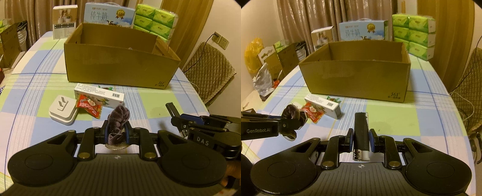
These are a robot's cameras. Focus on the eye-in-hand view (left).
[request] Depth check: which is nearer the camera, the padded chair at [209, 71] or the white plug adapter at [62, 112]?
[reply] The white plug adapter is closest.
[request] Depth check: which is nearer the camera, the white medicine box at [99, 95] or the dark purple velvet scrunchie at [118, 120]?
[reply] The dark purple velvet scrunchie is closest.
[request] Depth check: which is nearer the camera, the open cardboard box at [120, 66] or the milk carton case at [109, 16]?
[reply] The open cardboard box is closest.
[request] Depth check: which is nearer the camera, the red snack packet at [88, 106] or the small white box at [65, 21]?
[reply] The red snack packet is closest.
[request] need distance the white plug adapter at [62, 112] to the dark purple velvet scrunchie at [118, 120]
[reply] Best guess: 152mm.
